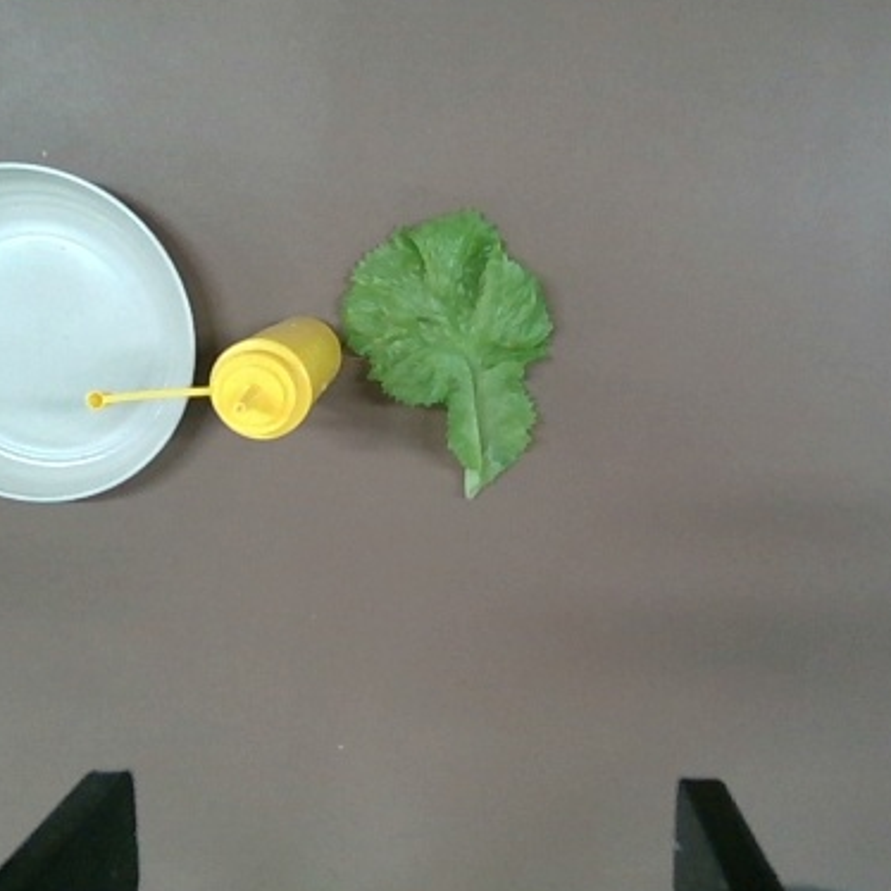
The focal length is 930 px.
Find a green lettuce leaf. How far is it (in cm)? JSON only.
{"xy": [446, 318], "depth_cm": 55.2}
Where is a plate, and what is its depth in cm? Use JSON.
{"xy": [17, 294], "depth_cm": 55.1}
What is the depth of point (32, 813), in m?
0.641
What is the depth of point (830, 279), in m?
0.563
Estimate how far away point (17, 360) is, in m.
0.560
